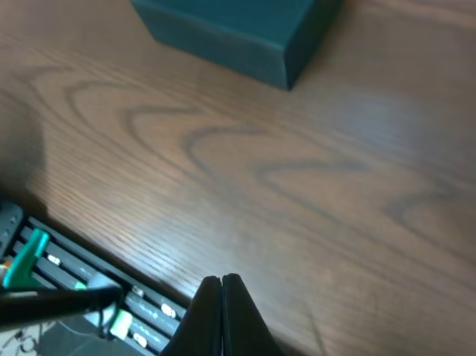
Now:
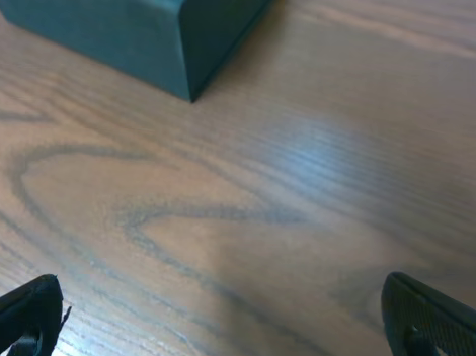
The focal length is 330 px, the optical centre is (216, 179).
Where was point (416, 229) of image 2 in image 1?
[439, 169]
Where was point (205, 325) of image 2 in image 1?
[306, 226]
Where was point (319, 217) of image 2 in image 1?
[374, 165]
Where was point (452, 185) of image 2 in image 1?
[470, 138]
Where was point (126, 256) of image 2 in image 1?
[259, 192]
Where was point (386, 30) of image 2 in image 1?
[438, 13]
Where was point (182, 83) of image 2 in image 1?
[283, 82]
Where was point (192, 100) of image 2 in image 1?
[289, 89]
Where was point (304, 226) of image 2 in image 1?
[364, 170]
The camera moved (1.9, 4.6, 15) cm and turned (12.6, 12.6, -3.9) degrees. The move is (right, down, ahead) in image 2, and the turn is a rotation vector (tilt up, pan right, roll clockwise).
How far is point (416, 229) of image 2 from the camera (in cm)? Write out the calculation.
Match in image 1: (439, 169)
Lens distortion: small
With the camera's turn undone = (439, 169) rotated by (-12.6, -12.6, 3.9) degrees = (347, 251)
Shift in x = 347 - 416 = -69 px
Pixels from centre = 347 - 216 = 131 px
Depth = (focal length * move right - pixels from centre * move ahead) / shift = (330 * 1.9 - 131 * 15) / (-69) = (627 - 1965) / (-69) = -1338 / (-69) = 19.4 cm
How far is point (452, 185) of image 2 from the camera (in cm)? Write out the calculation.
Match in image 1: (470, 138)
Lens distortion: small
With the camera's turn undone = (470, 138) rotated by (-12.6, -12.6, 3.9) degrees = (370, 225)
Shift in x = 370 - 452 = -82 px
Pixels from centre = 370 - 216 = 154 px
Depth = (focal length * move right - pixels from centre * move ahead) / shift = (330 * 1.9 - 154 * 15) / (-82) = (627 - 2310) / (-82) = -1683 / (-82) = 20.5 cm
